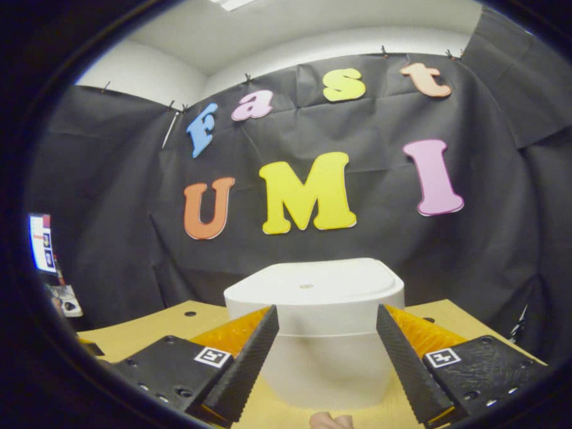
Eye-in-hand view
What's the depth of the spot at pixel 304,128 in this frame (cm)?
78.6 cm

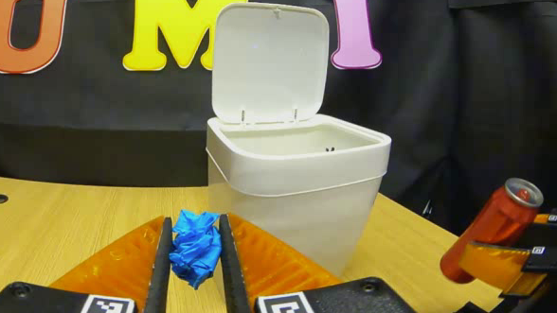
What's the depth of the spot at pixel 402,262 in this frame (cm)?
48.5 cm

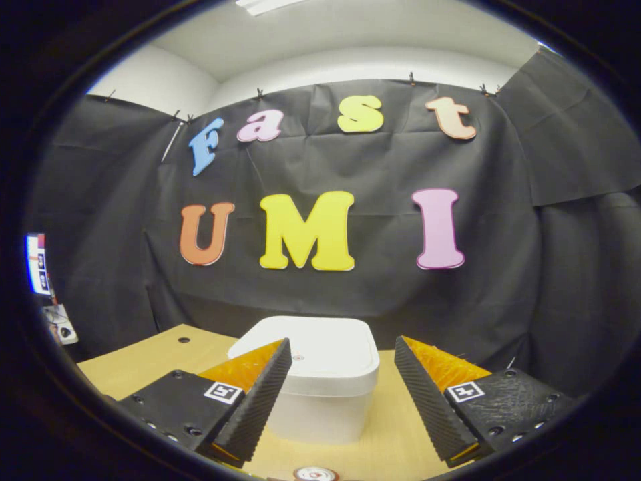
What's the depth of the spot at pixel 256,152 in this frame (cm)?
86.0 cm

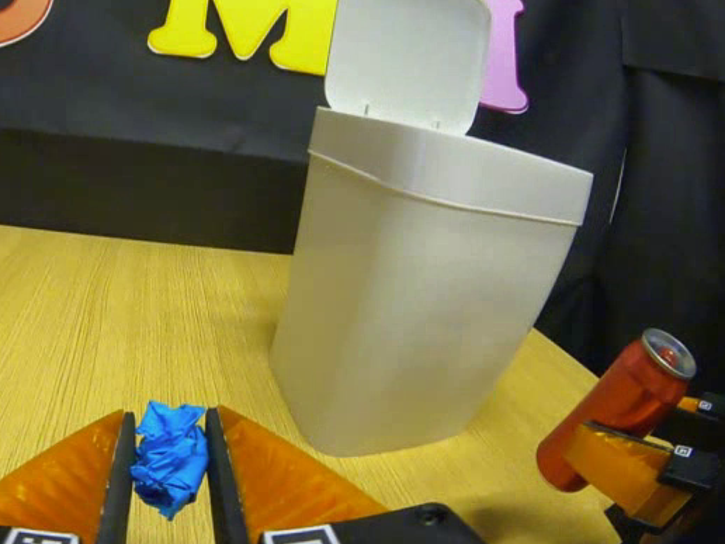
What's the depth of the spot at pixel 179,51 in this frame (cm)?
55.5 cm

